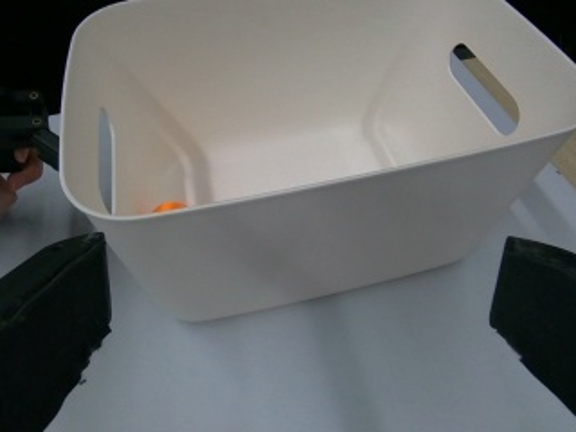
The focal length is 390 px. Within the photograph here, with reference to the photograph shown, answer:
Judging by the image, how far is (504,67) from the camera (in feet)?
0.850

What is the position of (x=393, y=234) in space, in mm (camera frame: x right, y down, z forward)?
(59, 11, 228)

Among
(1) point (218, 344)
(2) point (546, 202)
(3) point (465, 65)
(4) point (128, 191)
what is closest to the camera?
(4) point (128, 191)

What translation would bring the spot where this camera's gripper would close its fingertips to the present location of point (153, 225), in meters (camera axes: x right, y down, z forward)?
(-0.057, -0.002, 0.048)

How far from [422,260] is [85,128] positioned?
0.751ft

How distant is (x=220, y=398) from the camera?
0.836 ft

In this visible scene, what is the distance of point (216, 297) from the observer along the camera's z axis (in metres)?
0.241

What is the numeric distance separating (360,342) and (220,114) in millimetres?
219

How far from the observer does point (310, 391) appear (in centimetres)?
25.9

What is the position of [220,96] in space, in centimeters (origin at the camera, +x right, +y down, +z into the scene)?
(-5.8, -10.1, 32.8)

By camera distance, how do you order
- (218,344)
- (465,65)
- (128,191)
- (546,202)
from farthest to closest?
(465,65), (546,202), (218,344), (128,191)

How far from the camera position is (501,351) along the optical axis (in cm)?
27.6

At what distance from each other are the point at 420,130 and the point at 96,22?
0.267 metres

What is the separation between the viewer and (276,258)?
0.214 m

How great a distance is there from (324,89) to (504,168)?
19.6 centimetres

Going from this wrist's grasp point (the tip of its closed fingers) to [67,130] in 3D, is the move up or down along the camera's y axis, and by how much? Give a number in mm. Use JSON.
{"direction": "up", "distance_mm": 48}

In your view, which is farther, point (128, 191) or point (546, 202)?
point (546, 202)

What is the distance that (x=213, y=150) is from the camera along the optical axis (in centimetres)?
36.6

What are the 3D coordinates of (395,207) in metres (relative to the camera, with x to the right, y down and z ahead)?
(0.054, -0.004, 0.202)

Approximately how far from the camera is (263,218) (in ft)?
0.584

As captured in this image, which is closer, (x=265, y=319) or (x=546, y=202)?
(x=265, y=319)

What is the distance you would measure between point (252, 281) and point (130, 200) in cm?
9.9

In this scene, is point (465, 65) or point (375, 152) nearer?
point (375, 152)

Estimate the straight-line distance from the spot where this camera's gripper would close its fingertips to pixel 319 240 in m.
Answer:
0.099

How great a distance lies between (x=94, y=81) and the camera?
23.8 centimetres

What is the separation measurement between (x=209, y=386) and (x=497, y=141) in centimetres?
25.5

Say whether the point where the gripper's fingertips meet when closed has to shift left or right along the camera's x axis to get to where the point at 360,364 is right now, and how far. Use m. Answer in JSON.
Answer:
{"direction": "right", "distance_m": 0.048}
